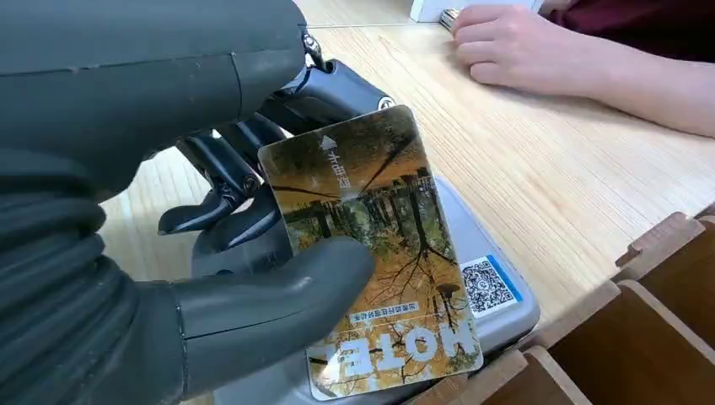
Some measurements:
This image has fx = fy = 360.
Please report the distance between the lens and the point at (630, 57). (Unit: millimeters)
324
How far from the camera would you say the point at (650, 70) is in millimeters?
322
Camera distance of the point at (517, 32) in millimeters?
329
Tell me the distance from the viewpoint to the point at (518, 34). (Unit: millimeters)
329
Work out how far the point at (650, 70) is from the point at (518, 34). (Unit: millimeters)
123
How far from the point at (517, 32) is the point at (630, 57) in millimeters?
104
